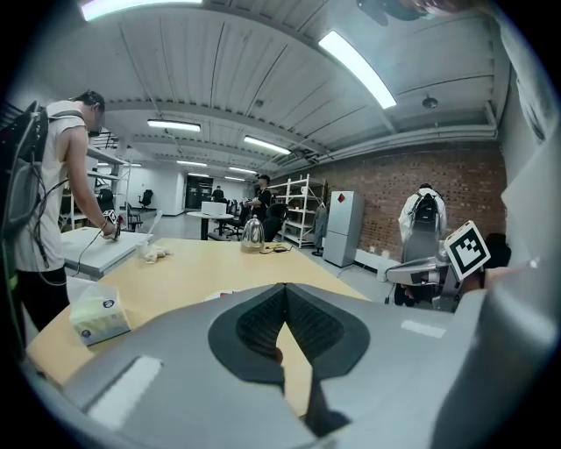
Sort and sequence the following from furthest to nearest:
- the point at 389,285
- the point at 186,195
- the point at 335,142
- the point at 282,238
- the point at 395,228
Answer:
the point at 186,195 > the point at 282,238 > the point at 335,142 > the point at 395,228 > the point at 389,285

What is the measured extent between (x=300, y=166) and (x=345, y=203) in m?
2.67

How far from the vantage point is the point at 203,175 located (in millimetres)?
4924

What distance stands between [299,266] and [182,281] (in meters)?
0.56

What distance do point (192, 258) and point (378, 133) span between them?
357.8 centimetres

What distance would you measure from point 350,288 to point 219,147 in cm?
471.1

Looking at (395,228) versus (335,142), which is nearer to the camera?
(395,228)

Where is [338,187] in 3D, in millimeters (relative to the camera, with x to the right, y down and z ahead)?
(1431, -872, 3182)

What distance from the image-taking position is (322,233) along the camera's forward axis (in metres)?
2.96

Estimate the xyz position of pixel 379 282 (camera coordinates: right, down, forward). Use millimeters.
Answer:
(1690, 1076, 1876)

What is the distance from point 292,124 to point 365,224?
2666 mm

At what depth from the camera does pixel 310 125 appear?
2447mm

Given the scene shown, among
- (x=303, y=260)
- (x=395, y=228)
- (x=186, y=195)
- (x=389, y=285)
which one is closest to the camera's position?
(x=303, y=260)

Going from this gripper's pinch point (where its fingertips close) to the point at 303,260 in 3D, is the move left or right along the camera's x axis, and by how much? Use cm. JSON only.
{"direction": "right", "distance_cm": 12.1}

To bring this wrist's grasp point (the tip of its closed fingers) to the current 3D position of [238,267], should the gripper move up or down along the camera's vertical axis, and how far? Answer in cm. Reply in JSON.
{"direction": "down", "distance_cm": 16.8}

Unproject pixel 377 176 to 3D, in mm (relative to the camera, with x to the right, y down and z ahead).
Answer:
(1980, -935, 2352)

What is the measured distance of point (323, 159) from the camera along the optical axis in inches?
129.11

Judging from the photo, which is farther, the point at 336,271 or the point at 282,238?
the point at 282,238

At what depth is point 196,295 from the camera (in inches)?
13.60

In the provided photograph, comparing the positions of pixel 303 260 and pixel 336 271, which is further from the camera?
pixel 336 271

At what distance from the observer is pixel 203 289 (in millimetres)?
383

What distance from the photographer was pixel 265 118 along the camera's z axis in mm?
2342

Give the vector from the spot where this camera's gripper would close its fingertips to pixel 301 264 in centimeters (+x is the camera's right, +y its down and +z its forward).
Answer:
(9.6, 19.3, 61.8)

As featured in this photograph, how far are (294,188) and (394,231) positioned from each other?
10.679 ft

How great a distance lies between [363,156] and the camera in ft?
8.53

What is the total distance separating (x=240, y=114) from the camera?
7.163 feet

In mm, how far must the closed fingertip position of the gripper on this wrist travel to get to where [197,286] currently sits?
454
